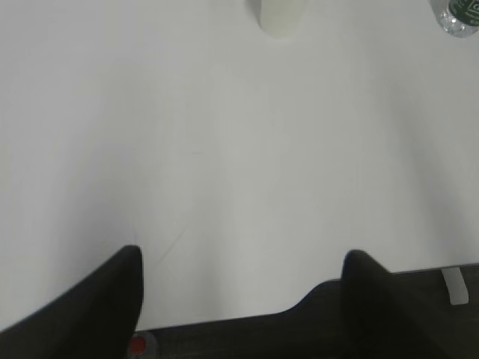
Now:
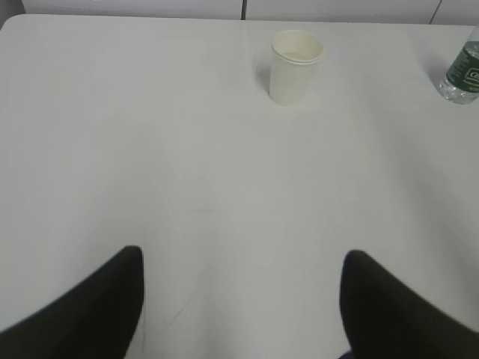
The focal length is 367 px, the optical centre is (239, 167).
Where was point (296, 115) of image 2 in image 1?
[288, 49]
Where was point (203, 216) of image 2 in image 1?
[190, 158]
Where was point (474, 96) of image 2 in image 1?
[474, 29]
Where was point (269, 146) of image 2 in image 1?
[257, 84]
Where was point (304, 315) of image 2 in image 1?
[283, 252]
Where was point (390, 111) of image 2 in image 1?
[385, 45]
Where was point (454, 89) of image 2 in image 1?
[455, 21]
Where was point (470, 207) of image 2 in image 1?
[451, 149]
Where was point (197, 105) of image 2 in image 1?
[183, 35]
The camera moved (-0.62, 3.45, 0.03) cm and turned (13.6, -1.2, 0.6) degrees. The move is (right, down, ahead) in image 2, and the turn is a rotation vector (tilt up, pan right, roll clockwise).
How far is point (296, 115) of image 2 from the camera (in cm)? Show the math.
Same point in image 1: (288, 49)
Lens distortion: small
With the camera's turn undone = (288, 49) rotated by (-13.6, 1.2, -0.6) degrees = (293, 139)
Parallax in y = 139 - 115 = 24 px
Pixels from centre = 139 - 167 = -28 px
Depth = (focal length * move down - pixels from centre * move ahead) / parallax = (367 * 3.45 - (-28) * 0.03) / 24 = (1266.15 - (-0.84)) / 24 = 1266.99 / 24 = 52.8 cm
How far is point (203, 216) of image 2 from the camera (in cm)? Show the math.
Same point in image 1: (190, 158)
Lens distortion: small
With the camera's turn undone = (190, 158) rotated by (-13.6, 1.2, -0.6) degrees = (197, 247)
Parallax in y = 247 - 216 = 31 px
Pixels from centre = 247 - 167 = 80 px
Depth = (focal length * move down - pixels from centre * move ahead) / parallax = (367 * 3.45 - 80 * 0.03) / 31 = (1266.15 - 2.4) / 31 = 1263.75 / 31 = 40.8 cm
